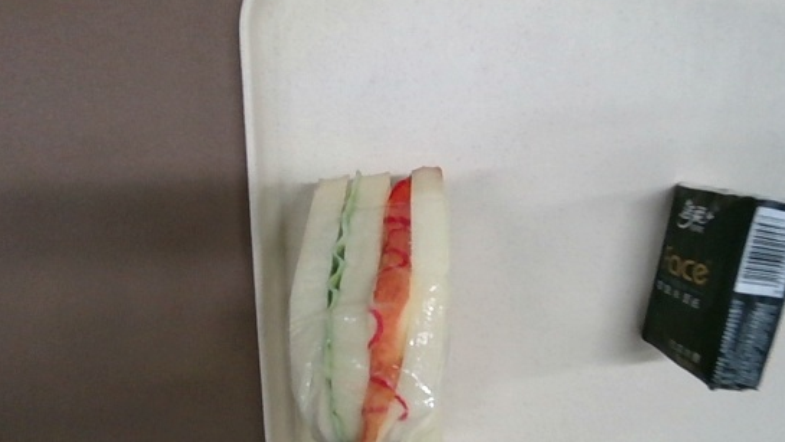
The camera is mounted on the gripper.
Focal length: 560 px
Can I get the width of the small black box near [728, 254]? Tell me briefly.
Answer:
2.1 inches, roughly.
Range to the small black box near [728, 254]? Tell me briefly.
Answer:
Its depth is about 8.1 inches.
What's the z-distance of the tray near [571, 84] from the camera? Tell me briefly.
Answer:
Its depth is about 9.3 inches.
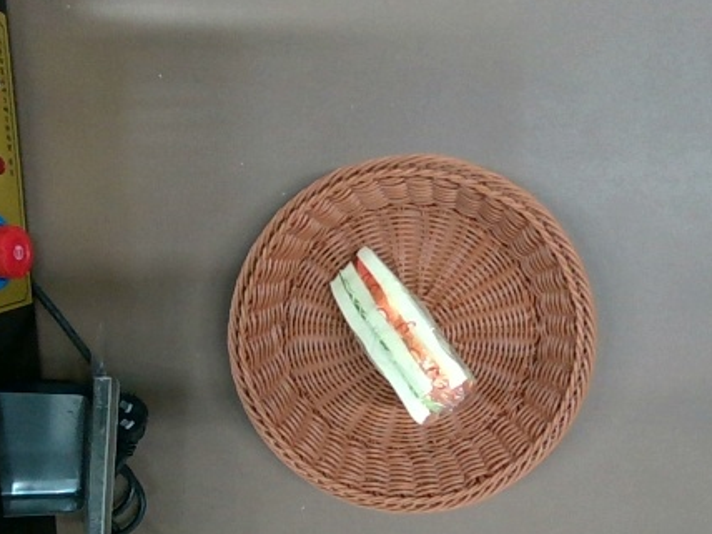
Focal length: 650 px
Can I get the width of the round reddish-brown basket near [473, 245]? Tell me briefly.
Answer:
11.4 inches, roughly.
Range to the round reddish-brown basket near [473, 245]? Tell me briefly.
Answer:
Its depth is about 21.0 inches.
